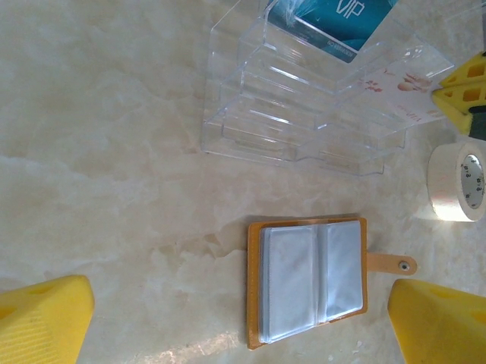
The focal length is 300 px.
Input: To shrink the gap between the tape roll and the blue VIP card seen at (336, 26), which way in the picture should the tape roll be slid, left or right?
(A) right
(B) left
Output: B
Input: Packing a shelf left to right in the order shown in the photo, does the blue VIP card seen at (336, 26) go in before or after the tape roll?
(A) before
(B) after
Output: A
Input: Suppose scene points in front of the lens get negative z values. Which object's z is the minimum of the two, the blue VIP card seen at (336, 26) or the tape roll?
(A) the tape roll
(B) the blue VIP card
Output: A
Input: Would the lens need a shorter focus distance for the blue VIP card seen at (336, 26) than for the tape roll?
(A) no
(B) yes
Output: B
